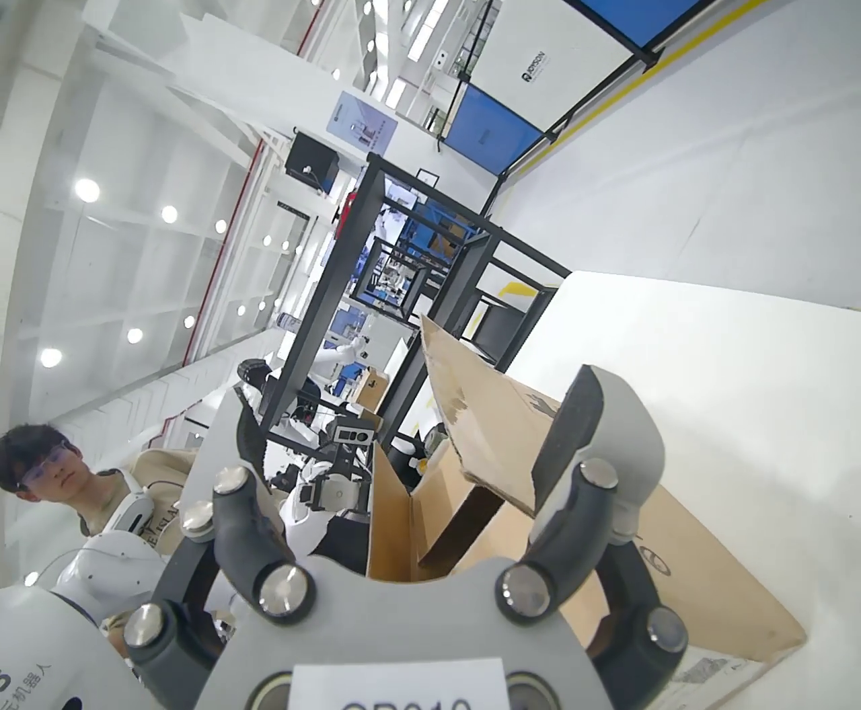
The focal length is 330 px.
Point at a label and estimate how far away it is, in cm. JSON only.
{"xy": [473, 684], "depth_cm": 4.7}
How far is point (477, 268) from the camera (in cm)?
79.9
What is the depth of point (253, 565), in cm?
6.2
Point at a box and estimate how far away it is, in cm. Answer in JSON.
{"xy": [368, 390], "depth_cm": 183.7}
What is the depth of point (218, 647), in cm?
6.2
